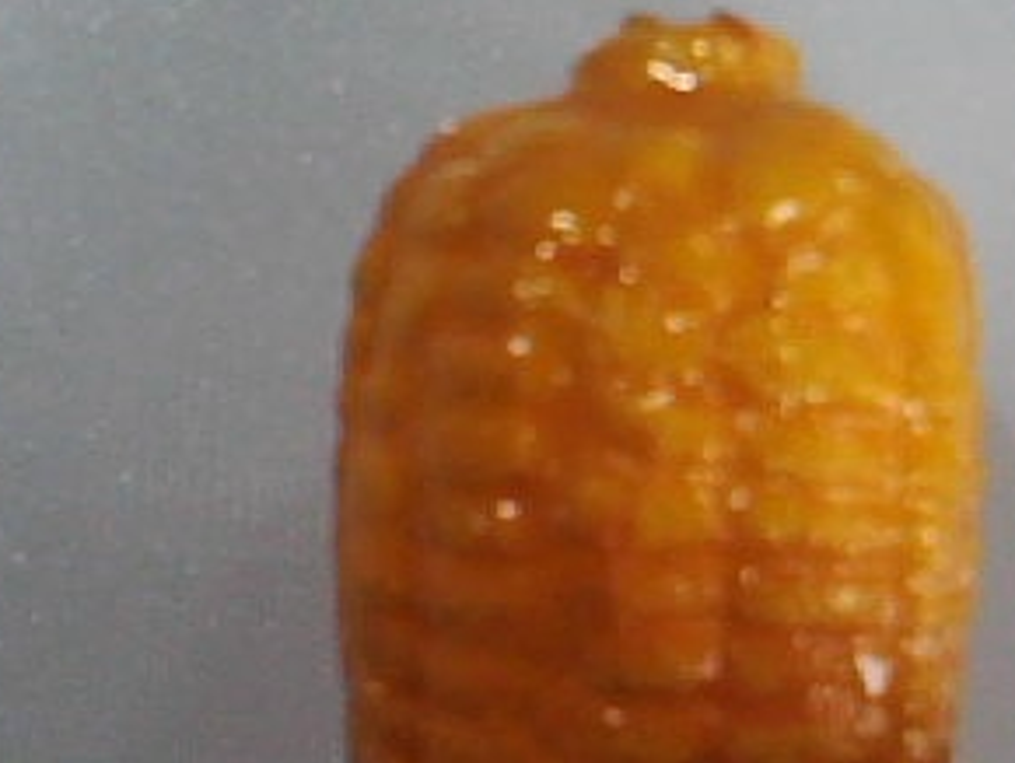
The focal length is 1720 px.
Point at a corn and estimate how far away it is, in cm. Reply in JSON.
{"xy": [659, 467], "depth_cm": 10.0}
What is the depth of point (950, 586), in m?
0.106
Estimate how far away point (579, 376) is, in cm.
10.1
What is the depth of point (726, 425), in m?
0.100
